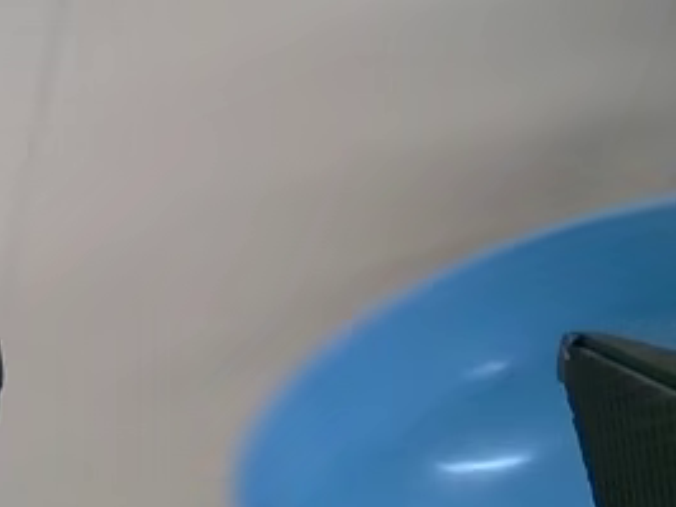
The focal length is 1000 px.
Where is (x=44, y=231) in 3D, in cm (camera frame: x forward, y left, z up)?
(39.6, 11.9, 0.9)

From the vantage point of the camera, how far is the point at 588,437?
103 millimetres

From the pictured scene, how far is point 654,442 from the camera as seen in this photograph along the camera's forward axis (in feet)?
0.289

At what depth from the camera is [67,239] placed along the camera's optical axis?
0.389 metres

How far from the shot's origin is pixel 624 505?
9.5 cm

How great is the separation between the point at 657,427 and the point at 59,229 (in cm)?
33.8

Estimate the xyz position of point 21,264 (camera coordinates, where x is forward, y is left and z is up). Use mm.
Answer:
(389, 127, -5)

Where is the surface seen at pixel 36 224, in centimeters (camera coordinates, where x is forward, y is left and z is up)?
(40.1, 12.4, 1.2)

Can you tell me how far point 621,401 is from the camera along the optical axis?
95 mm

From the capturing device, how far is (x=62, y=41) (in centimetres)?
49.1

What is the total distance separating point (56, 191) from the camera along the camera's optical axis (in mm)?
411

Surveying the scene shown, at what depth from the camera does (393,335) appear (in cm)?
25.2

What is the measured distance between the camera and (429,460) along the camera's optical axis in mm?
247
